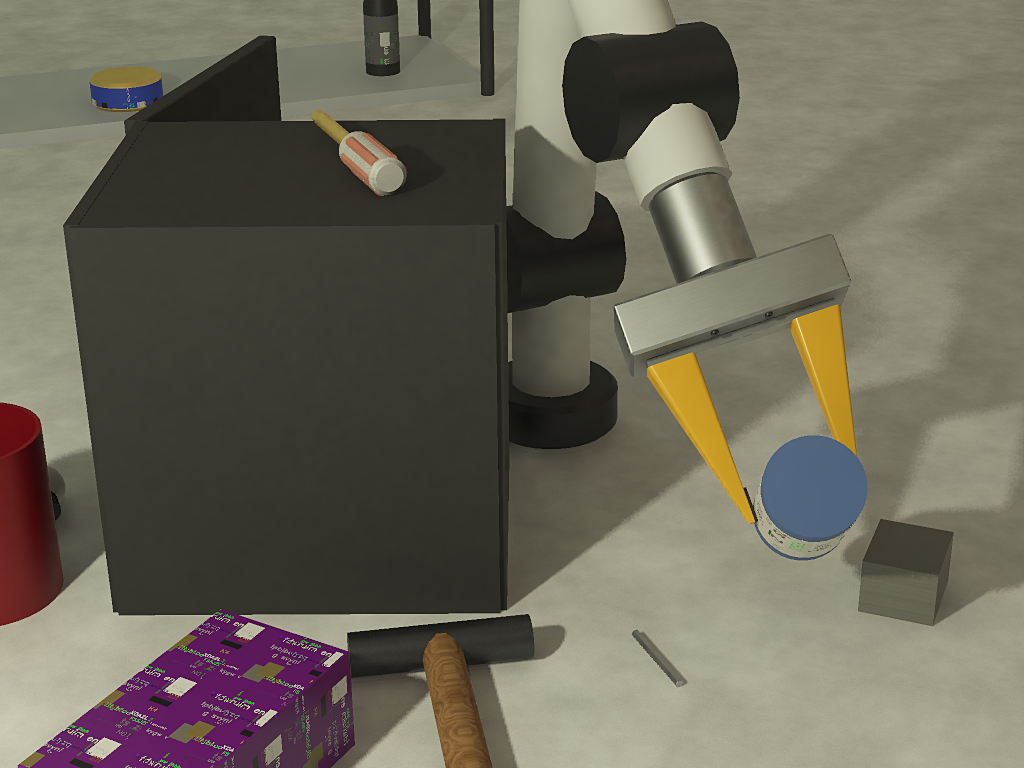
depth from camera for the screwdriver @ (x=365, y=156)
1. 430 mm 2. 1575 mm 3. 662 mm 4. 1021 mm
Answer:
4.
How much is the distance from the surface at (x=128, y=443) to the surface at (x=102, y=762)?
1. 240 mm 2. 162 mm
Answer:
1.
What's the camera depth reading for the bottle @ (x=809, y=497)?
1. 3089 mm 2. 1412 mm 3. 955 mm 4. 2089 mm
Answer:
3.
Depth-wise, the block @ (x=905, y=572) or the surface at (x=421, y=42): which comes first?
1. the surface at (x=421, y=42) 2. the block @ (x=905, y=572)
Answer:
2.
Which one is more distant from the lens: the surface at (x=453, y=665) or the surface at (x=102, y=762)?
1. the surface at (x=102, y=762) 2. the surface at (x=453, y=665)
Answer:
2.
